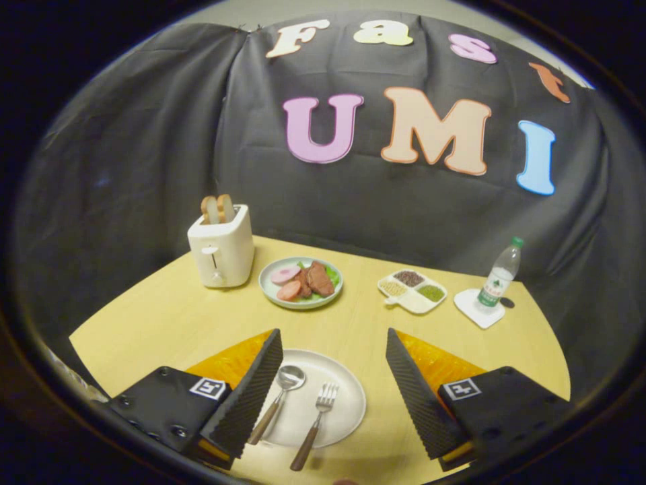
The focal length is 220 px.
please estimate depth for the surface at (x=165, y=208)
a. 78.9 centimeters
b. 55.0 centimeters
a
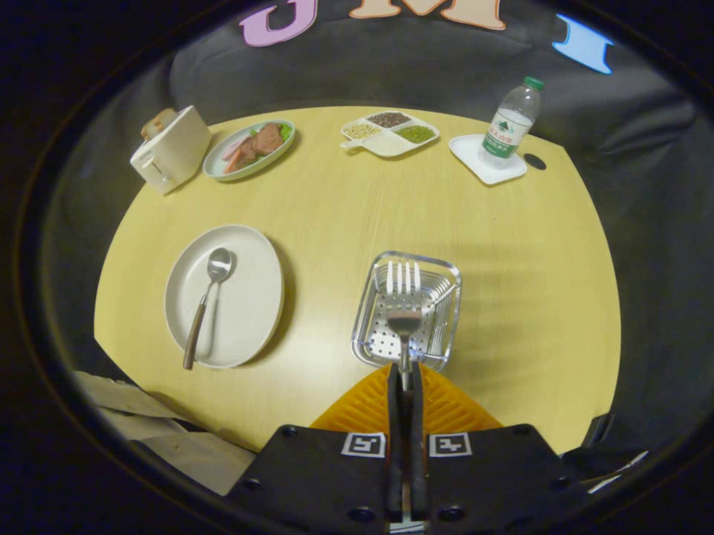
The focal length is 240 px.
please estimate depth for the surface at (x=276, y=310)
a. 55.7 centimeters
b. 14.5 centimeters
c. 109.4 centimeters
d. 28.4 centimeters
d
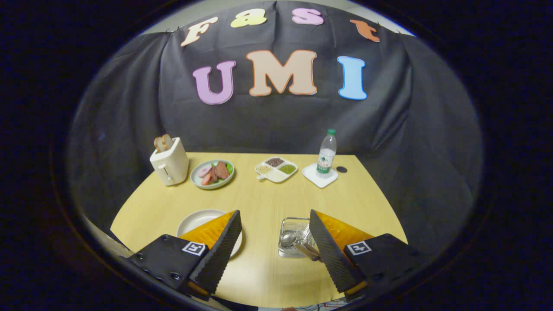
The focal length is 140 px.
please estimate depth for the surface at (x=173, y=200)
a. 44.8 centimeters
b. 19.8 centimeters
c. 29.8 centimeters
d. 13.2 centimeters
a
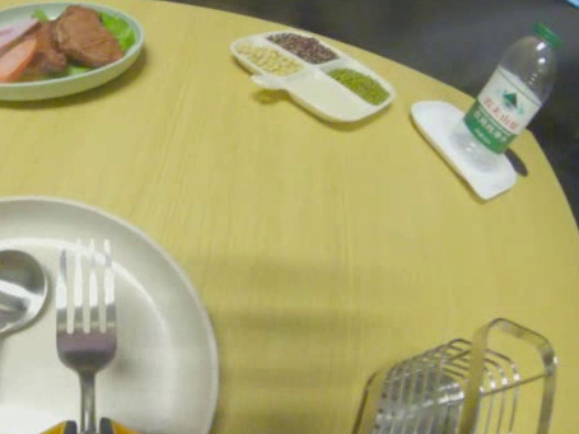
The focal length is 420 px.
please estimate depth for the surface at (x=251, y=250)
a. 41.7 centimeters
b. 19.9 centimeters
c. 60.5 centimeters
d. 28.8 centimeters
d
